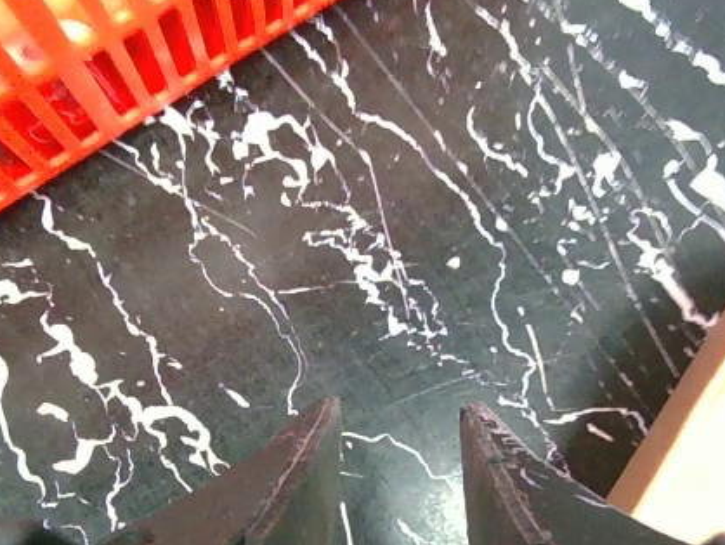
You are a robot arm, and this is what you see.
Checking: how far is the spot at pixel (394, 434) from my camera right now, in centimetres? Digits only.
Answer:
25.4
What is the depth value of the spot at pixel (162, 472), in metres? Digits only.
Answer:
0.250
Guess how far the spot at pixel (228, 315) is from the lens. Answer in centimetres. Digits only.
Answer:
27.2
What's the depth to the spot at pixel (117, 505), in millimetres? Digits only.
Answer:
246
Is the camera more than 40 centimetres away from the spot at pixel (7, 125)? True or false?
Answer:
False
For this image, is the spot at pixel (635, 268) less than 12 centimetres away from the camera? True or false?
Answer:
False
